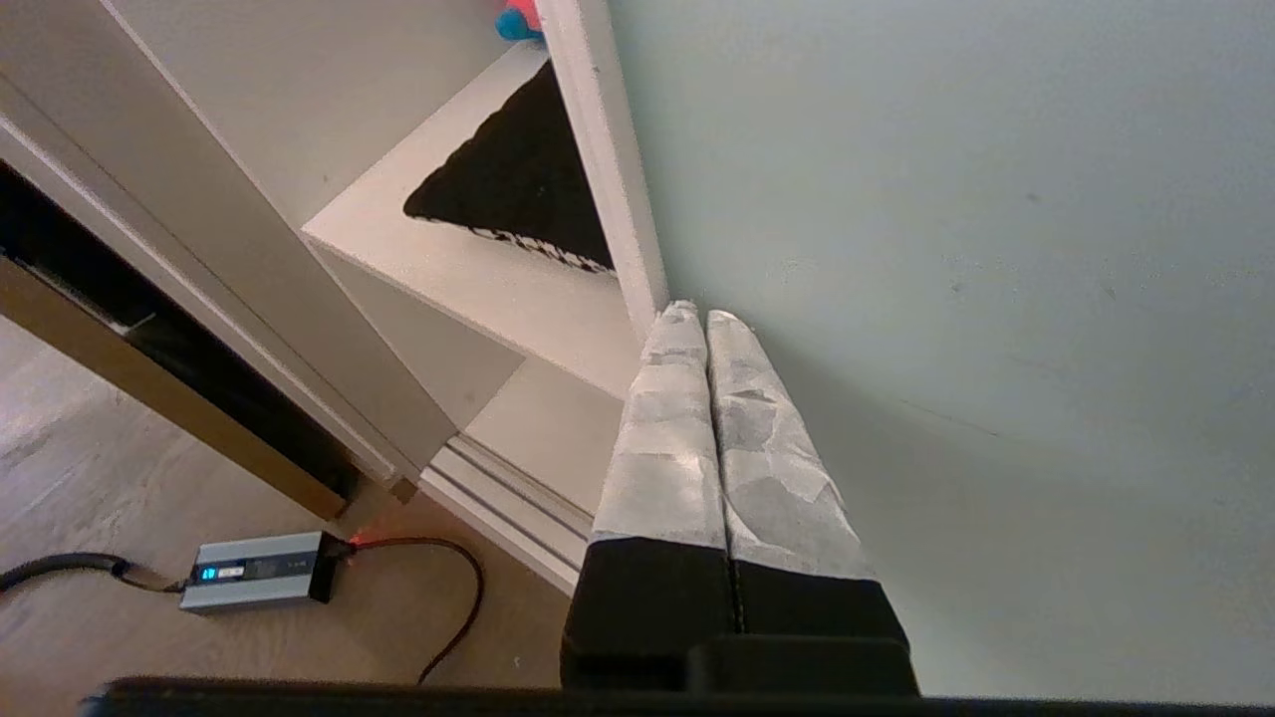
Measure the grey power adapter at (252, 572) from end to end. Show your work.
True size ≈ 22.9 cm
Endpoints: (188, 578), (336, 565)
Size in pixels = √((336 − 188)² + (578 − 565)²) = 149 px
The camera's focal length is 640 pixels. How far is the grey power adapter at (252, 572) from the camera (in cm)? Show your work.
Depth = focal length × true size / size in pixels = 640 × 22.9 / 149 = 98.4 cm
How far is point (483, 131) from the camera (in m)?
0.560
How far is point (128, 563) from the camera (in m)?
1.070
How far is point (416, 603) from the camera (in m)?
0.970
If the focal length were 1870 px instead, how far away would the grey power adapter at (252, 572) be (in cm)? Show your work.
Depth = focal length × true size / size in pixels = 1870 × 22.9 / 149 = 287.4 cm
